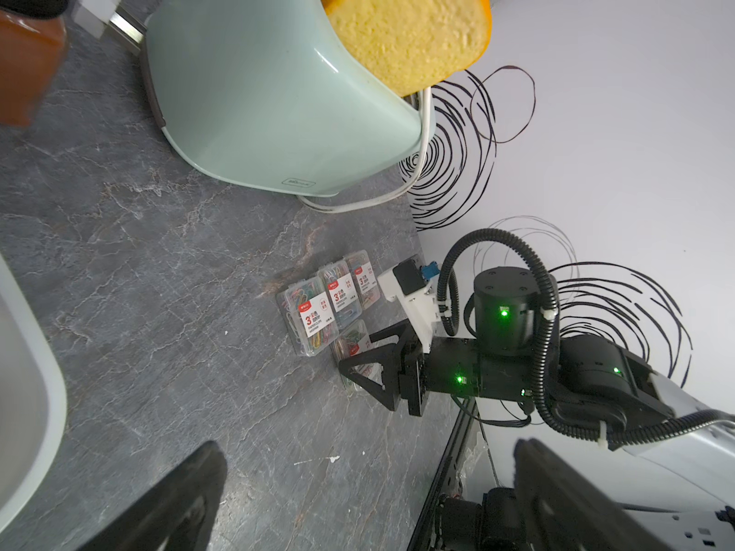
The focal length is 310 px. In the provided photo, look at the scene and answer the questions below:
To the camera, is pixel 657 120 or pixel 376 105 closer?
pixel 376 105

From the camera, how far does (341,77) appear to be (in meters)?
0.199

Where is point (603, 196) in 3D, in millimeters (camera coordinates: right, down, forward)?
(420, -131, 545)

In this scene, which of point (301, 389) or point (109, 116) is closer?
point (109, 116)

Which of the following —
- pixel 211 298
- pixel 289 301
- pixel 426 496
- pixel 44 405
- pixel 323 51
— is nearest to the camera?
pixel 44 405

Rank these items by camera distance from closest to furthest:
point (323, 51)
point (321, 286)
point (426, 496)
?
point (323, 51)
point (321, 286)
point (426, 496)

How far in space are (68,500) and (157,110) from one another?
24.4cm

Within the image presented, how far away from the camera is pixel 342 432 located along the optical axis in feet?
1.177

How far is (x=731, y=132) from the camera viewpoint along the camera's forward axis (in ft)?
1.504

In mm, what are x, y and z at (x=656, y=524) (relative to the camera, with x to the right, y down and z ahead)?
(324, 261, 339)

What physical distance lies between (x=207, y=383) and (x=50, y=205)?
14.9 centimetres

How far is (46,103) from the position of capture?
0.199 meters

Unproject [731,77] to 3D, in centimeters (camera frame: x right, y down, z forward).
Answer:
(53.0, -27.0, 44.8)

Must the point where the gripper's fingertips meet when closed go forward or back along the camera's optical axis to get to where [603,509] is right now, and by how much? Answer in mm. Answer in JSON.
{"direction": "back", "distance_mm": 32}

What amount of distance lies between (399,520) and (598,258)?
53.7 cm

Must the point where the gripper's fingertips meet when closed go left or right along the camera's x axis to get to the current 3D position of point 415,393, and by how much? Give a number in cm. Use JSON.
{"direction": "right", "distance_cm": 4.8}

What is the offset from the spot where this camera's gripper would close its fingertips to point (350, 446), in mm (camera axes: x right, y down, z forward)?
(-20, 139, 270)

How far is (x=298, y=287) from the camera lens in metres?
0.323

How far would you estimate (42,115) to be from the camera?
19.6cm

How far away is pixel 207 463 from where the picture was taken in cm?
8.6

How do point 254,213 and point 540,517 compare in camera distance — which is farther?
point 254,213

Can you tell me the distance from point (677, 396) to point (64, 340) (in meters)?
0.458

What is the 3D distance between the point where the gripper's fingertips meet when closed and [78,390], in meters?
0.195

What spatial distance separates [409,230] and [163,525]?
1.935 feet

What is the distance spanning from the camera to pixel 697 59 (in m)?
0.459

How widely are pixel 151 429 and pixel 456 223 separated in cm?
61.4

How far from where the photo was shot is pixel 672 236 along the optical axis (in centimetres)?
51.3
